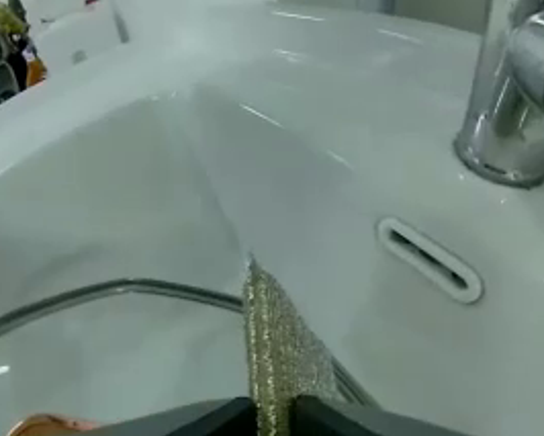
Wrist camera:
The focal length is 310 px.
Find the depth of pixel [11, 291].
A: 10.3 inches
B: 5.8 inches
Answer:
A
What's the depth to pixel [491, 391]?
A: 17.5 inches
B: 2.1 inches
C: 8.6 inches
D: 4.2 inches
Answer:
D
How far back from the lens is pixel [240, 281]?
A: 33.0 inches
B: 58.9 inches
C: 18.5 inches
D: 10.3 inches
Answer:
D
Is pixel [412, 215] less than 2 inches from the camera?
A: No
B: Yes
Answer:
A
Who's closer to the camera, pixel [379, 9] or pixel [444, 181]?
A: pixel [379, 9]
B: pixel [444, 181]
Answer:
B
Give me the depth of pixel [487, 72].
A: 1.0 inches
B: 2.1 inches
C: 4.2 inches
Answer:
C
